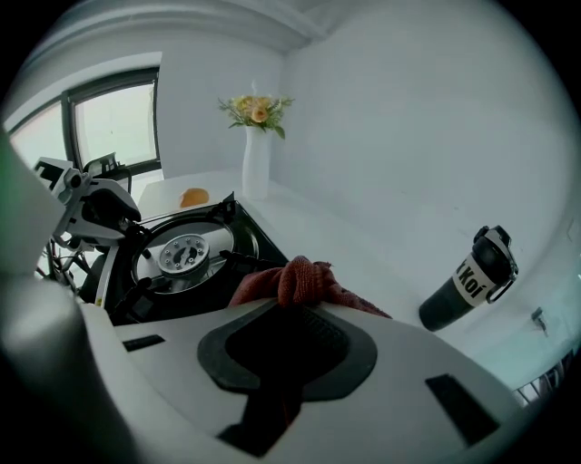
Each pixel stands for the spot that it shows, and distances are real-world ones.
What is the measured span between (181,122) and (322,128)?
1081 mm

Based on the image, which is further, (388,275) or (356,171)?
(356,171)

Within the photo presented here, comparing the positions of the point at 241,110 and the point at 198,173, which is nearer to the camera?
the point at 241,110

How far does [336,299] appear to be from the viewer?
3.66 inches

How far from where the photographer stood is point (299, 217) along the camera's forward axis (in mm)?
419

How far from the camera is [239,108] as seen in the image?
12.17 inches

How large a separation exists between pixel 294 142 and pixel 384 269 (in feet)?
3.831

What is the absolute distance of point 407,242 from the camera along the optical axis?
625mm

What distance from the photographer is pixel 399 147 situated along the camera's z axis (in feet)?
1.738

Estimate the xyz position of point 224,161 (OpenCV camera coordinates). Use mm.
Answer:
(-592, -629, 1103)

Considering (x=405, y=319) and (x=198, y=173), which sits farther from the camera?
(x=198, y=173)

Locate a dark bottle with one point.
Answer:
(471, 279)

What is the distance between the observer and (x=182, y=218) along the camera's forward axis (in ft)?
0.609

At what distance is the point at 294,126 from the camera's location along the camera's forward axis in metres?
1.005

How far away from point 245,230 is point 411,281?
1.336 ft

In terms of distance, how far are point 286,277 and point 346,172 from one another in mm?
901

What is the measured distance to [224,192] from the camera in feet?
1.596

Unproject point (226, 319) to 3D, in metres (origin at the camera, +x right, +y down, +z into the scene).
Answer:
(-0.035, 0.050, 0.064)

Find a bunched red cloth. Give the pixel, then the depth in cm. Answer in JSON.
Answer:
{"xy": [304, 281], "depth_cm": 9.8}
